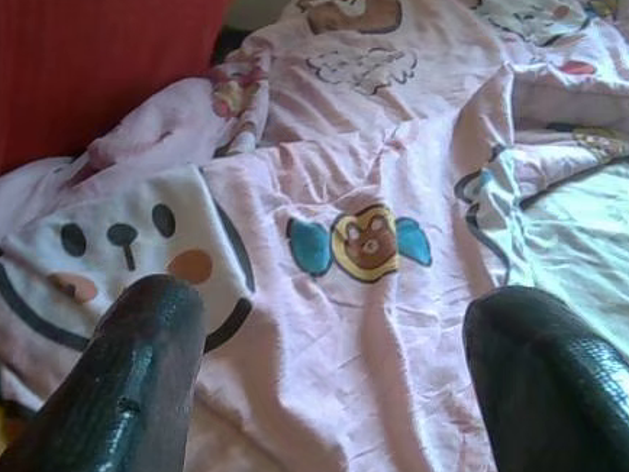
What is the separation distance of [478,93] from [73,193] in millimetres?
464

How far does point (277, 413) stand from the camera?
0.370 m

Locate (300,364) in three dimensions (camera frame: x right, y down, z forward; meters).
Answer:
(-0.010, 0.089, 0.397)

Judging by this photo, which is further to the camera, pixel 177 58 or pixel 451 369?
pixel 177 58

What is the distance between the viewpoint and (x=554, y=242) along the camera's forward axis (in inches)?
23.93

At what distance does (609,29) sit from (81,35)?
0.907 meters

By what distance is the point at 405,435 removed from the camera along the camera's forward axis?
38.9 cm

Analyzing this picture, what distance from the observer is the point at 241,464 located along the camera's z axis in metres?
0.361

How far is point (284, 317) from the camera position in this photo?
16.17 inches

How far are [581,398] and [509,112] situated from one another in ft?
2.069

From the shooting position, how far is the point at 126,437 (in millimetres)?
60

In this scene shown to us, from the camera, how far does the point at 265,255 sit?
0.430m

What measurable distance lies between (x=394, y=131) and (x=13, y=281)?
1.329 feet

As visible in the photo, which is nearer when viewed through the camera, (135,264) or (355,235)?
(135,264)

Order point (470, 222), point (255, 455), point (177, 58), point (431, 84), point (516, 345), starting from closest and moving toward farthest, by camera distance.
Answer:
point (516, 345), point (255, 455), point (470, 222), point (177, 58), point (431, 84)

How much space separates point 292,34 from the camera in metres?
0.890

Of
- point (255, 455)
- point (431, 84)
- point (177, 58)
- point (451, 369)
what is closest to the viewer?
point (255, 455)

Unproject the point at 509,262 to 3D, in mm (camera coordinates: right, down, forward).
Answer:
(171, 25, 520)

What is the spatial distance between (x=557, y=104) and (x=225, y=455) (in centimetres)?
60.0

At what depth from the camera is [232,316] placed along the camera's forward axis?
0.391m

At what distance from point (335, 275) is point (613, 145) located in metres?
0.476

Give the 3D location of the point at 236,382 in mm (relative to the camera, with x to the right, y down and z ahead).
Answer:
(-51, 97, 376)

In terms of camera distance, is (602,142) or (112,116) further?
(602,142)
